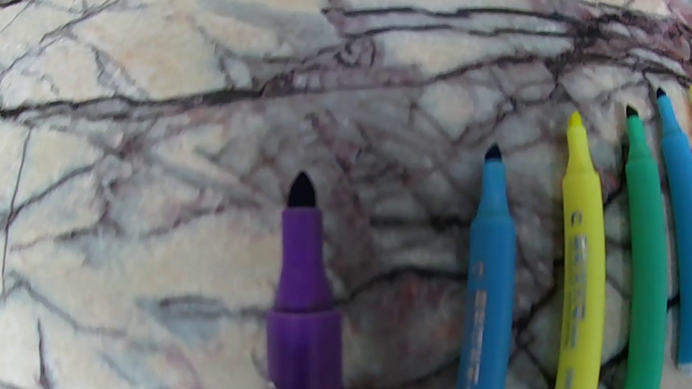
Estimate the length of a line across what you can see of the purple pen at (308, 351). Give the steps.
Physical span: about 1.3 cm
Edges: (268, 351), (341, 351)
Apparent span = 341 - 268 = 73 px
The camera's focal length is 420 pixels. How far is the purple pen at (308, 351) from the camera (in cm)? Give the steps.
Distance = focal length * physical span / apparent span = 420 * 1.3 / 73 = 7.5 cm
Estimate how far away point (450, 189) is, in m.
0.134
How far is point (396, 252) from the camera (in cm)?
13.1
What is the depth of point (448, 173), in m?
0.136
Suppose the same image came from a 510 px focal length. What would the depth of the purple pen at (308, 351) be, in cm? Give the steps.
Distance = focal length * physical span / apparent span = 510 * 1.3 / 73 = 9.1 cm
